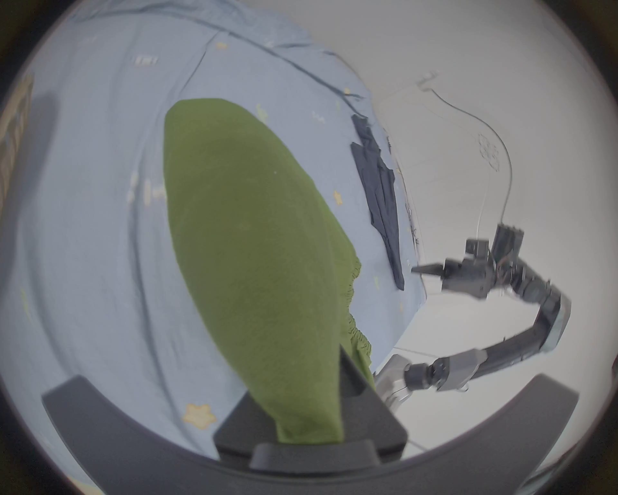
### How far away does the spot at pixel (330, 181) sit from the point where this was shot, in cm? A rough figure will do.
35

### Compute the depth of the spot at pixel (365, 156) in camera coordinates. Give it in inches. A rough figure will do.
21

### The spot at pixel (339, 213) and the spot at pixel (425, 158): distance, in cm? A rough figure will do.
86

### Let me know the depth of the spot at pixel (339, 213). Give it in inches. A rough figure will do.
14

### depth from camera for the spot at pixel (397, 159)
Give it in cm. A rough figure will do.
90

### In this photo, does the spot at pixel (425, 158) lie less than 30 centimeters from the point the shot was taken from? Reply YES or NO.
NO.

